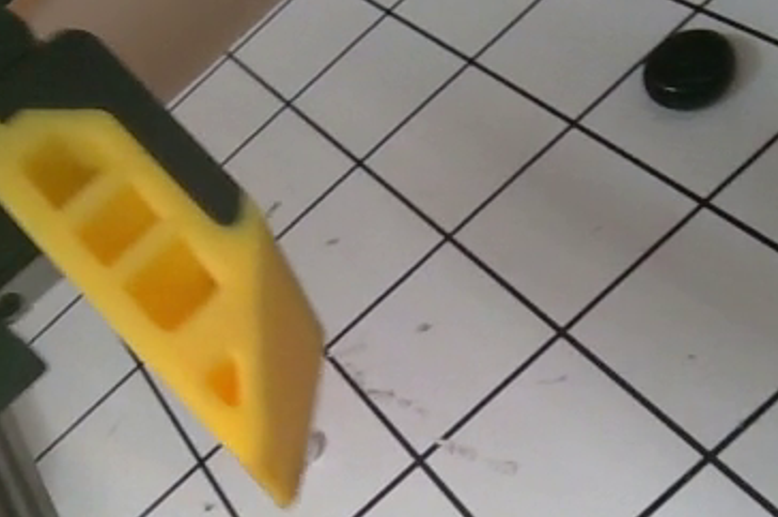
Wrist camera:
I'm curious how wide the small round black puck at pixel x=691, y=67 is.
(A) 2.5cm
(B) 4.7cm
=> (B)
